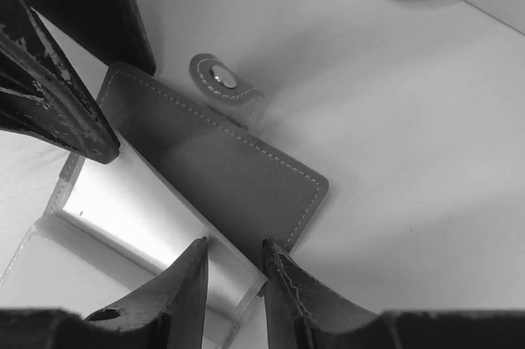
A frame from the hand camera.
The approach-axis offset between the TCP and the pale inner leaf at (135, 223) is 1.4 cm.
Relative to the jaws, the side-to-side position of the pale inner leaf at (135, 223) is 4.4 cm to the left.
